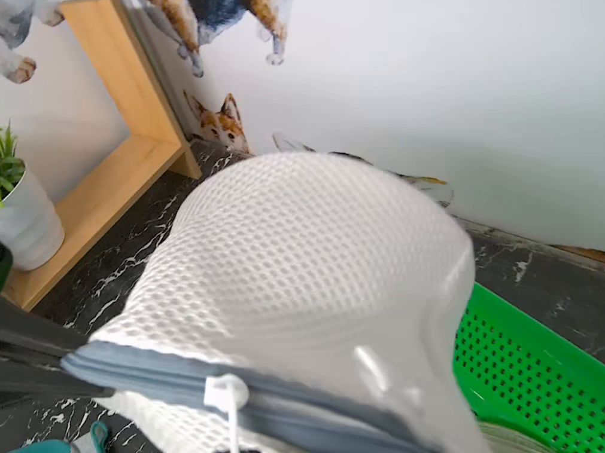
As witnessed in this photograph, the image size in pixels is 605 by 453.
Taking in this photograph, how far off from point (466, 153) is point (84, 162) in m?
0.619

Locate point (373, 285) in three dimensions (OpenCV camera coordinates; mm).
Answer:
(23, 19, 144)

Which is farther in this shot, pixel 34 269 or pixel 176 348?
pixel 34 269

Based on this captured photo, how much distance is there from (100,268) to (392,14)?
53.9cm

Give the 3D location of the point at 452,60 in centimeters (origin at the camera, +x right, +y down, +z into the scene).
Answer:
(14.7, -15.7, 44.5)

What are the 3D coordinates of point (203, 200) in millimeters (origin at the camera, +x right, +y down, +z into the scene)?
(-42, -10, 161)

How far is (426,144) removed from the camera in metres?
0.533

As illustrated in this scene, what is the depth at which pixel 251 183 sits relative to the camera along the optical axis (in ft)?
0.527

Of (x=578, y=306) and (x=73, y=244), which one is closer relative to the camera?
(x=578, y=306)

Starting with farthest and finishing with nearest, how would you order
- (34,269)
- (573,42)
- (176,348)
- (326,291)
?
(34,269)
(573,42)
(326,291)
(176,348)

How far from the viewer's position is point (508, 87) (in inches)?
17.17

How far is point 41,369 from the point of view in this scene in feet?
0.397

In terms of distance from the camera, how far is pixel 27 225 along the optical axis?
50.2cm

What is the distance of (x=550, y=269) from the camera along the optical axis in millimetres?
477

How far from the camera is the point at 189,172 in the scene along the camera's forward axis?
721mm

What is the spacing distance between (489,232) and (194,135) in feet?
1.922

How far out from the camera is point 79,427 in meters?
0.453

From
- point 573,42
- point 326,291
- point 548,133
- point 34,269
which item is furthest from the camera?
point 34,269

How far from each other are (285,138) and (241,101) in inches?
3.79

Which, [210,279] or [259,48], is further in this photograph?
[259,48]

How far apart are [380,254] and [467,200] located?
44.3 cm

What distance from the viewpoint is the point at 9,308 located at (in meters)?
0.123

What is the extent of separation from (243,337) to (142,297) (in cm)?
3.7
